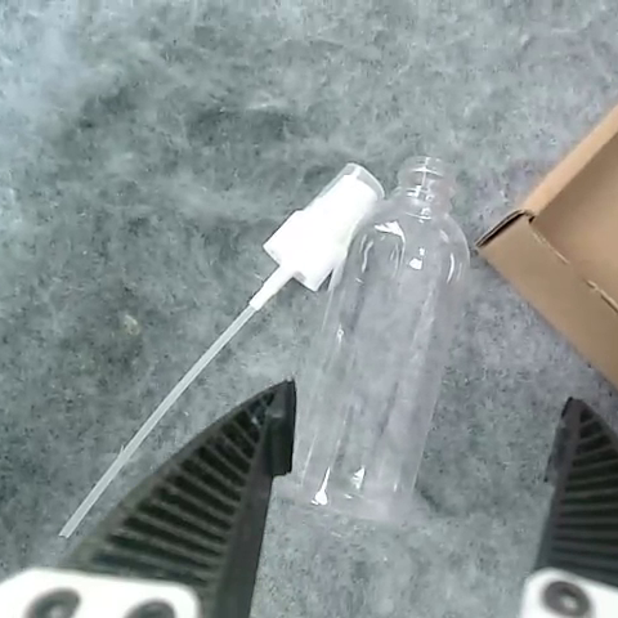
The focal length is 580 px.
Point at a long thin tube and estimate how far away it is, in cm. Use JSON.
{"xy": [81, 511], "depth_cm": 19.7}
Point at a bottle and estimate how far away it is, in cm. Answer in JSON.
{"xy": [371, 383], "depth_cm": 20.3}
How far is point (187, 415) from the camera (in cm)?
20.1
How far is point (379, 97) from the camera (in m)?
0.214
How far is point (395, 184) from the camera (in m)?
0.210
